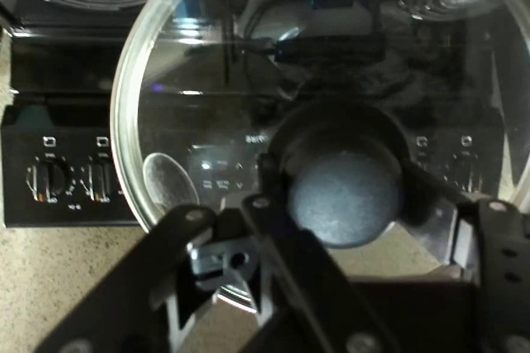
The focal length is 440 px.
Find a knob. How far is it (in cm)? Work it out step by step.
Pixel: (48, 177)
Opposite edges: (48, 159), (48, 202)
Size in the image = 202 - 159 = 43 px
Actual size: about 6.1 cm
Distance from the camera = focal length * actual size / size in the image = 440 * 6.1 / 43 = 62.4 cm
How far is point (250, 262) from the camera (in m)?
0.12
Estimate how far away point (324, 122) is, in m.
0.15
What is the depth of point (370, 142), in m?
0.15
